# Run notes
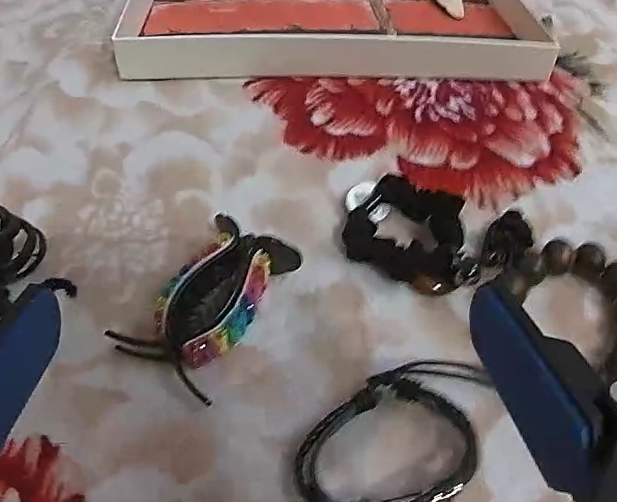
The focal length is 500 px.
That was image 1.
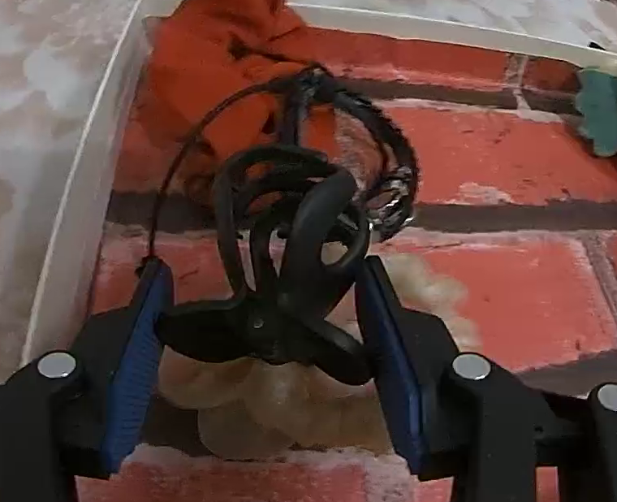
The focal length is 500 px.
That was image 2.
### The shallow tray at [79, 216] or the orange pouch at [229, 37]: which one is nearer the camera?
The shallow tray.

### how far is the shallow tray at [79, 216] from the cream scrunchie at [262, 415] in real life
8.2 cm.

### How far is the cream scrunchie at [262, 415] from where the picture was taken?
12.1 cm.

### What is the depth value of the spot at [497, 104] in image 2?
25.0 cm.

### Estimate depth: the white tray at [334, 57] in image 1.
32.0 cm.

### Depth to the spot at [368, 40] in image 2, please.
23.7 cm.

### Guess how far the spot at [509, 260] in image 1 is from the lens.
24.2 cm.

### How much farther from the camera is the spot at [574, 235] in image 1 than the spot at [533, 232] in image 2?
6.2 cm.

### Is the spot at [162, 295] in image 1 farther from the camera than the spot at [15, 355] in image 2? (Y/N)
Y.

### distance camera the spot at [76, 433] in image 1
18.5 cm.

